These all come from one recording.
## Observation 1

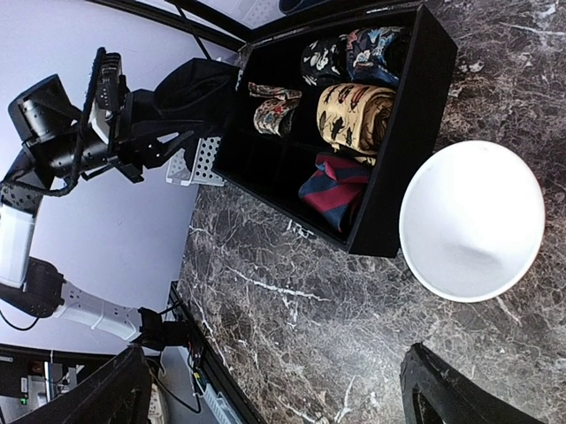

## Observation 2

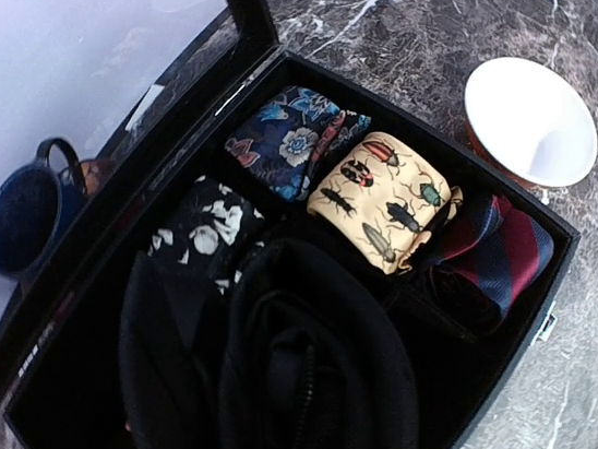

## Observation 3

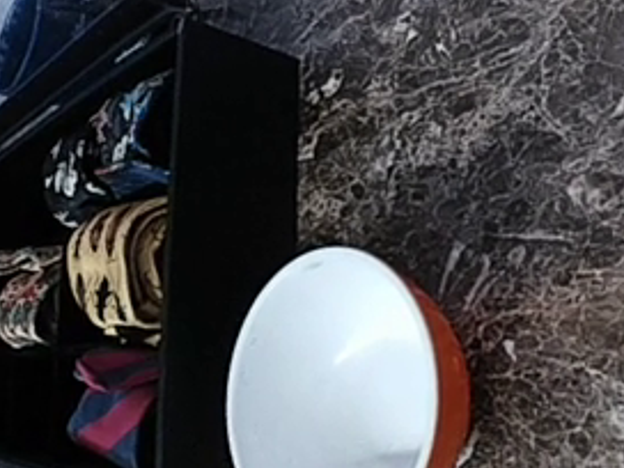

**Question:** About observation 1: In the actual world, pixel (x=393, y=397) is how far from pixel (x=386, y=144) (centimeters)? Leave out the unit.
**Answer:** 24.6

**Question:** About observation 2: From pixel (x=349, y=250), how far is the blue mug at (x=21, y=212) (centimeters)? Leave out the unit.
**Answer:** 25.6

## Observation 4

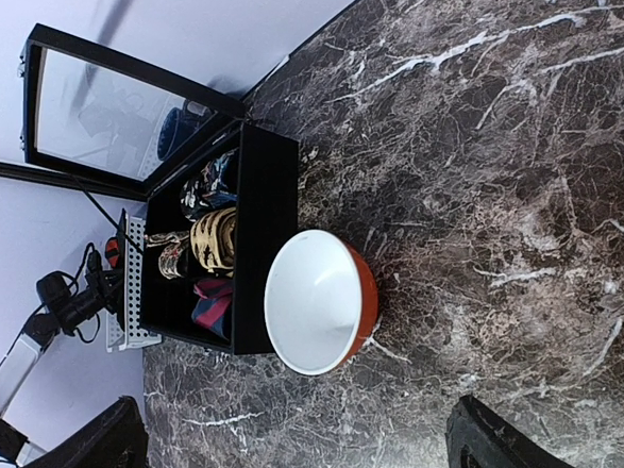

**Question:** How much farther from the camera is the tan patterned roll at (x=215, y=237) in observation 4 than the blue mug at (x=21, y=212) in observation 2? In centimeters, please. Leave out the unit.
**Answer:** 12.3

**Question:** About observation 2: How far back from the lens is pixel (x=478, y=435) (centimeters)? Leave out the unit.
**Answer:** 22.4

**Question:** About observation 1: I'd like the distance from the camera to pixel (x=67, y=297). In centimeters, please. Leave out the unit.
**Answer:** 45.5

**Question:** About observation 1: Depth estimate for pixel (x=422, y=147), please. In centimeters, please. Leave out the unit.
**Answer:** 25.8

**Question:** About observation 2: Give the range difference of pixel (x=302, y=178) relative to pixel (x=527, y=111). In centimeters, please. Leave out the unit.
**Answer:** -4.6

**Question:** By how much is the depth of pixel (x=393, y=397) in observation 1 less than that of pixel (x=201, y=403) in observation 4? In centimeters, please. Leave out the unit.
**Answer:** 27.6

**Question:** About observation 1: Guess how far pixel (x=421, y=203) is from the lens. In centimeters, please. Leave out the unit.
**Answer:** 22.7

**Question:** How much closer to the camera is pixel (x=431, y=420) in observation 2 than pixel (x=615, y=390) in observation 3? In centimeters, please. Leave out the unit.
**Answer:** 7.3

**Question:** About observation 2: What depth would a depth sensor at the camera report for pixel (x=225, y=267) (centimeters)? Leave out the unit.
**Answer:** 21.7

